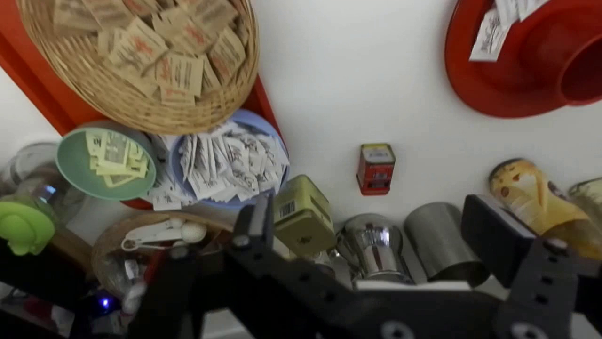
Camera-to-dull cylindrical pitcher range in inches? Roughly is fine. The dull cylindrical pitcher appears at a camera distance of 22 inches.
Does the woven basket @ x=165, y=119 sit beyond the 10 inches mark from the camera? yes
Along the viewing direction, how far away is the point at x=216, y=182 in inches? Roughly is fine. The scene depth at the point at x=216, y=182 is 20 inches.
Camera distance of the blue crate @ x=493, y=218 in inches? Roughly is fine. I can't answer that: there isn't a blue crate in the photo.
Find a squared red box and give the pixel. x=376, y=170
